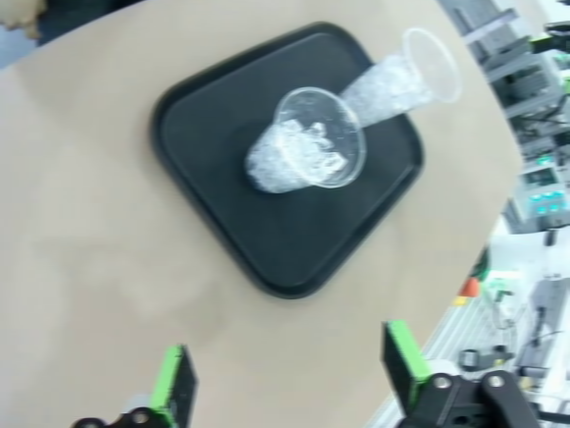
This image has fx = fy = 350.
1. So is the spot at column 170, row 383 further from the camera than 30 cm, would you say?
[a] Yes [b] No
b
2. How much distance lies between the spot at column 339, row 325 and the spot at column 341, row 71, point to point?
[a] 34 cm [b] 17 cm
a
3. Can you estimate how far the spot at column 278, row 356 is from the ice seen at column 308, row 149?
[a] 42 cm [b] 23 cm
b
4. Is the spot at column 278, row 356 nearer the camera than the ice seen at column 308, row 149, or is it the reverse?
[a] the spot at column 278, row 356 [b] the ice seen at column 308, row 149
b
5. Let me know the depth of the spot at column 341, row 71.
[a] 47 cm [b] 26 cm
a
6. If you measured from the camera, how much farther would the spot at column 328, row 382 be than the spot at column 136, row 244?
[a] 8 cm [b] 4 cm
a
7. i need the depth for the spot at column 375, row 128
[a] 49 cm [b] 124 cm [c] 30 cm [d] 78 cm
a
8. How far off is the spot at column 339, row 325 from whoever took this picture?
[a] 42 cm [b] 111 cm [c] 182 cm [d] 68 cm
a
